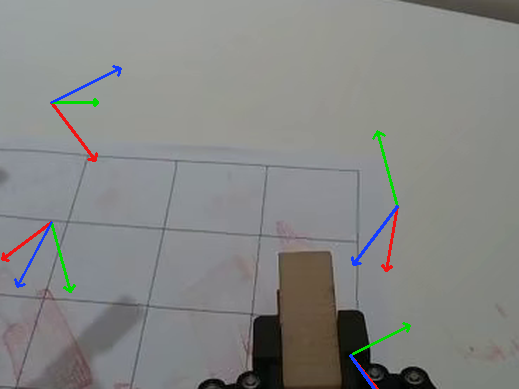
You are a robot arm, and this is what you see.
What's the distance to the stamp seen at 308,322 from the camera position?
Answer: 17.0cm
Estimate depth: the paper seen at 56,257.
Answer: 23.2cm
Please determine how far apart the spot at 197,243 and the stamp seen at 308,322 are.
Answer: 7.8cm
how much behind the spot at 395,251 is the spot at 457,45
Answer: 4.6cm
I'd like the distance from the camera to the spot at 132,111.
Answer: 26.0cm
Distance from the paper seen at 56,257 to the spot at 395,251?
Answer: 14.0cm
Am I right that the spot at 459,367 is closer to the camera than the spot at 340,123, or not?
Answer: yes
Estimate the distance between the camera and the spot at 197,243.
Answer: 23.3cm
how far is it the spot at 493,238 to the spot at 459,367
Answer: 5.8cm
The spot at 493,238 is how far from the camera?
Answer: 23.2cm
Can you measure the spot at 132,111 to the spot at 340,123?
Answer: 9.6cm
